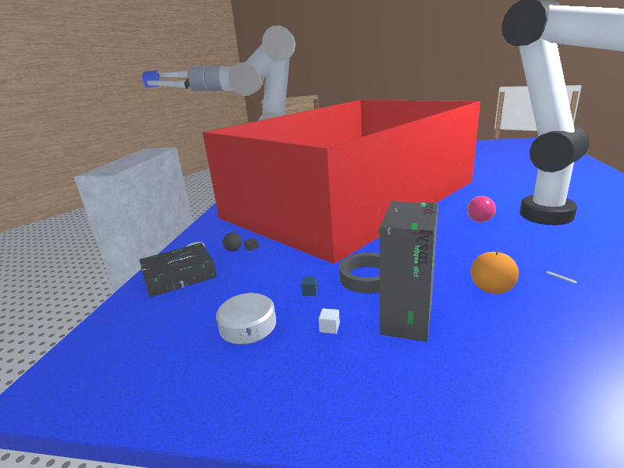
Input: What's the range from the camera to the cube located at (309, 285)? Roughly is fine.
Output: Approx. 629 mm.
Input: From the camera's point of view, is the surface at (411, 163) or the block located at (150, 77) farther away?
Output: The block located at (150, 77).
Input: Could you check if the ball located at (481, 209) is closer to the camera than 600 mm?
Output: No.
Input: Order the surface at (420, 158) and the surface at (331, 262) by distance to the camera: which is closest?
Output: The surface at (331, 262).
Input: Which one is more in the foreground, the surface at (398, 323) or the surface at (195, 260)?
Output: The surface at (398, 323).
